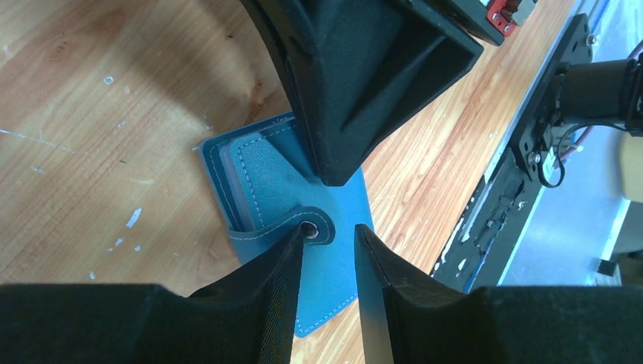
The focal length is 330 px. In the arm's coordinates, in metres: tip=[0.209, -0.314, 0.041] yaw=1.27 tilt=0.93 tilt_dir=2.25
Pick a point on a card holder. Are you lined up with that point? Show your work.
Card holder: pixel (273, 196)
Where the gripper would land if it went straight down: (325, 226)
Gap right in the picture ≈ -0.022 m
Gap up in the picture ≈ 0.014 m
Picture right, in the arm's axes = (cos(yaw), sin(yaw)) = (cos(1.27), sin(1.27)) = (0.296, 0.955)
Picture up, in the arm's axes = (-sin(yaw), cos(yaw)) = (-0.955, 0.296)
Move = gap right × picture right + gap up × picture up = -0.022 × (0.296, 0.955) + 0.014 × (-0.955, 0.296) = (-0.020, -0.017) m
Goal = tip + move = (0.209, -0.314) + (-0.020, -0.017) = (0.189, -0.331) m
Distance to move = √((-0.020)² + (-0.017)²) = 0.026 m
Lined up (within 0.02 m)? 0.026 ≥ 0.02, so no
